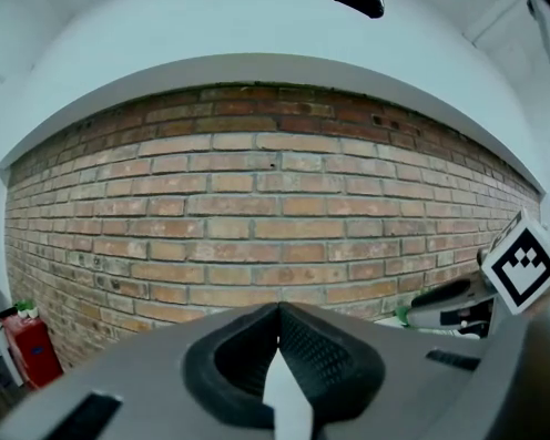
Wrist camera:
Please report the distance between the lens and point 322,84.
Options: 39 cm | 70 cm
39 cm
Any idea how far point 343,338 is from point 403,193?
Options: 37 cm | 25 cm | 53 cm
53 cm
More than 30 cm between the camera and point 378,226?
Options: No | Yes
Yes
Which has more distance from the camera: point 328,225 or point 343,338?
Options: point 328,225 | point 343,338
point 328,225
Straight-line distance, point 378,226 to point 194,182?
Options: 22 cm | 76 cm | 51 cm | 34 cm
51 cm
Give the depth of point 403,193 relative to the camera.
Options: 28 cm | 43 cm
43 cm
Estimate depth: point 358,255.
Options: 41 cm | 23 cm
41 cm
